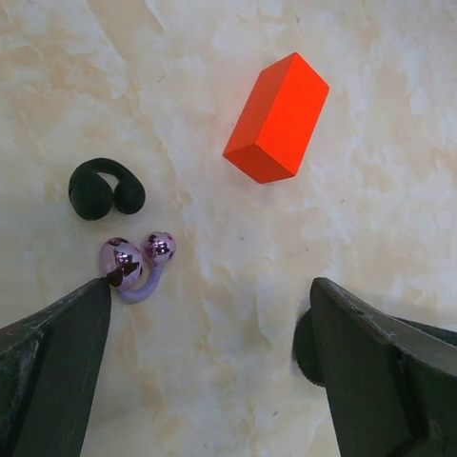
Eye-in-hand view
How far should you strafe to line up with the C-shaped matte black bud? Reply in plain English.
Just about 1.6 inches to the left.
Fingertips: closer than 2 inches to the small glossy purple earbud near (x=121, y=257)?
Yes.
